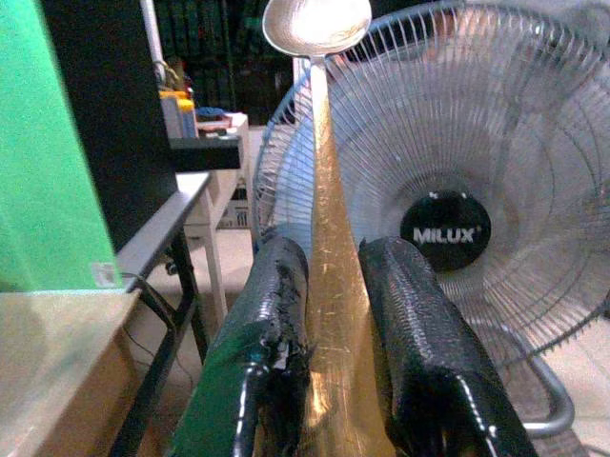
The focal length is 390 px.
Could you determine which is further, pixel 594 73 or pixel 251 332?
pixel 594 73

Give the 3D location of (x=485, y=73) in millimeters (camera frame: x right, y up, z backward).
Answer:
(166, 139, -354)

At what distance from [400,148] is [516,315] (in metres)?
0.23

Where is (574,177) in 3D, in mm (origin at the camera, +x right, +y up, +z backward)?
(258, 45, -368)

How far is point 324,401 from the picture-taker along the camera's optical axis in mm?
71

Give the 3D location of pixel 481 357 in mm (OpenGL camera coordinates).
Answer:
(28, -21, -60)

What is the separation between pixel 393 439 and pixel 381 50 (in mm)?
361

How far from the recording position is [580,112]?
350 mm

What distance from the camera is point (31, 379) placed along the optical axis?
1.004 ft

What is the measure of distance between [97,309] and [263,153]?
0.753ft

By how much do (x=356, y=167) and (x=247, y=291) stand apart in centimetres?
33.0

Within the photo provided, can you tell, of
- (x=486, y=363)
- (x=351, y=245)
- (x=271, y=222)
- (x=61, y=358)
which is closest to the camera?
(x=486, y=363)

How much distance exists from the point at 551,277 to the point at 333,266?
0.40 meters

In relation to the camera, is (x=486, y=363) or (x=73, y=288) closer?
(x=486, y=363)

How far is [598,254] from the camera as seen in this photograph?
0.38 meters

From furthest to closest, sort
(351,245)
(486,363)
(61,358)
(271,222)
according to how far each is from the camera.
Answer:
(271,222) > (61,358) > (351,245) > (486,363)

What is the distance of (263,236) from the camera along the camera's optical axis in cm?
46.6

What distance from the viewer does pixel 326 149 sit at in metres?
0.12

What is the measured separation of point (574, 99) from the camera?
348 mm

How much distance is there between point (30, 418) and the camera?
277mm

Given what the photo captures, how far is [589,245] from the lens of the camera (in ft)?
1.26

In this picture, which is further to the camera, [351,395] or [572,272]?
[572,272]

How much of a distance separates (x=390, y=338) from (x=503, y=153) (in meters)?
0.36
